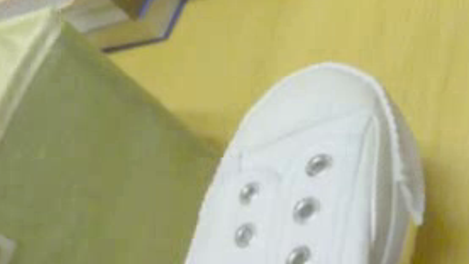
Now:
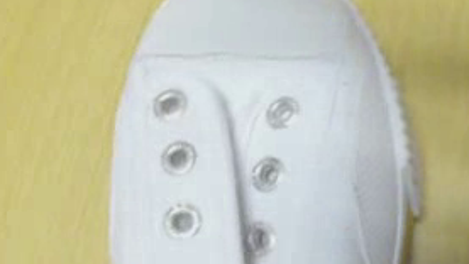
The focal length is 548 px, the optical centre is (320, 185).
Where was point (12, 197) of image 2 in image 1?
out of view
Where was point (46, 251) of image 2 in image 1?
out of view
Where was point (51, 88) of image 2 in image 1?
out of view
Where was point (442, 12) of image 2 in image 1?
out of view
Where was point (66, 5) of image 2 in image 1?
out of view
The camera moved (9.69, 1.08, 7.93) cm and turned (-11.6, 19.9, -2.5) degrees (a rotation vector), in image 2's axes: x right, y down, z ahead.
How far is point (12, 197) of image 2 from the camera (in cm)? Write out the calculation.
Same point in image 1: out of view, so can't triangulate
Depth ≈ 18.9 cm
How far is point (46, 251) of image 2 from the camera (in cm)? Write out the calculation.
Same point in image 1: out of view, so can't triangulate
Depth ≈ 18.0 cm
